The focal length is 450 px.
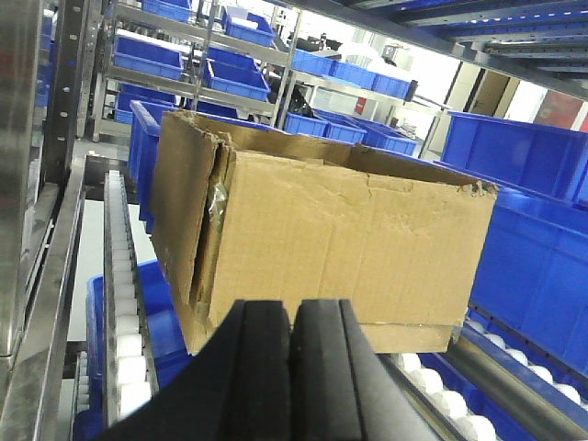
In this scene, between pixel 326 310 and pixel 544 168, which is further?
pixel 544 168

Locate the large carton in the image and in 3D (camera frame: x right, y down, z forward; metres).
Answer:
[322,248], at (0.037, 0.045, 0.426)

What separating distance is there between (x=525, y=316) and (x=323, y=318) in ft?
2.345

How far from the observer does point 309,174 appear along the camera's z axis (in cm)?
39.5

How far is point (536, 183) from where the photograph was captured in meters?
0.987

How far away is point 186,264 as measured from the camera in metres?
0.438

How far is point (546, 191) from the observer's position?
94.7cm

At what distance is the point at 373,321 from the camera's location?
0.485 m

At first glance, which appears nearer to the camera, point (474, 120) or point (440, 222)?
point (440, 222)

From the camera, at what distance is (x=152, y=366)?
0.428m

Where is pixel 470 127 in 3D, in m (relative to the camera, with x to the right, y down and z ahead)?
(0.480, -0.188, 1.166)

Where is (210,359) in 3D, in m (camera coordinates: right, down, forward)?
(-0.014, 0.030, 0.085)

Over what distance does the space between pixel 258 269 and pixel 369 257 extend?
12.0 centimetres

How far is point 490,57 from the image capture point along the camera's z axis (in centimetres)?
111.5

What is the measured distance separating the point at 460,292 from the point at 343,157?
14.12 inches

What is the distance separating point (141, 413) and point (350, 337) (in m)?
0.043

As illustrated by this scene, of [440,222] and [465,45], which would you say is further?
[465,45]

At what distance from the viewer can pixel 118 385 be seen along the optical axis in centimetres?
38.8
